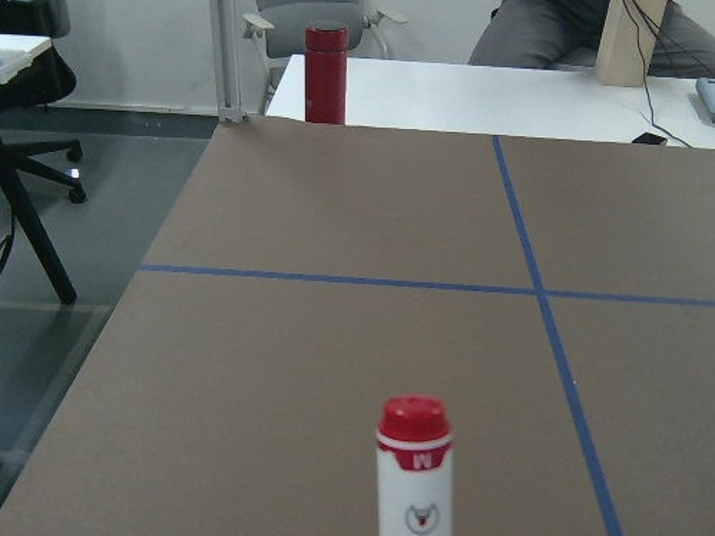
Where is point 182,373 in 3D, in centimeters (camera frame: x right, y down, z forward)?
(-14.4, 8.7, 54.8)

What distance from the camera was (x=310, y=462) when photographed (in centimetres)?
47.9

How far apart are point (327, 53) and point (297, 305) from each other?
0.507 meters

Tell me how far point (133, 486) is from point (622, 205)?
640 mm

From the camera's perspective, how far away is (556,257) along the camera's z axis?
0.712 m

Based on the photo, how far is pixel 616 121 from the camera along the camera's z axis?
1.337 m

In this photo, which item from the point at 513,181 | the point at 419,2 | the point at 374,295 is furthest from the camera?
the point at 419,2

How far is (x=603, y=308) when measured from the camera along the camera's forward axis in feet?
2.106

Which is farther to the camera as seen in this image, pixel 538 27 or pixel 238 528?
pixel 538 27

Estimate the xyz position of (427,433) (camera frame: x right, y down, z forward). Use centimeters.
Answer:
(1.7, 4.1, 16.4)

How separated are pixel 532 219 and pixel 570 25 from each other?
118.8 cm

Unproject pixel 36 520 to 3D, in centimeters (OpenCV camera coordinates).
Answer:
(-20.8, 16.4, 43.1)

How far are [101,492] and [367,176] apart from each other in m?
0.513

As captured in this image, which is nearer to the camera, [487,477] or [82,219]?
[487,477]

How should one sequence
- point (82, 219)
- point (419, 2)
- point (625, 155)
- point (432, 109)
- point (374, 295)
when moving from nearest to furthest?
point (374, 295) → point (625, 155) → point (432, 109) → point (82, 219) → point (419, 2)

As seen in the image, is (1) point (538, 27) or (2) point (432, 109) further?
(1) point (538, 27)

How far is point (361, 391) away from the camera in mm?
537

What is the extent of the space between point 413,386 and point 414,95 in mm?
983

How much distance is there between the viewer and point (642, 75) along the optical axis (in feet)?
5.001

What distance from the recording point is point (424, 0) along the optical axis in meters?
2.576

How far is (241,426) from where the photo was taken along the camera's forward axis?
1.651 feet

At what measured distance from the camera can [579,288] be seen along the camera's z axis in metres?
0.667

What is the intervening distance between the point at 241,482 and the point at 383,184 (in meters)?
0.464
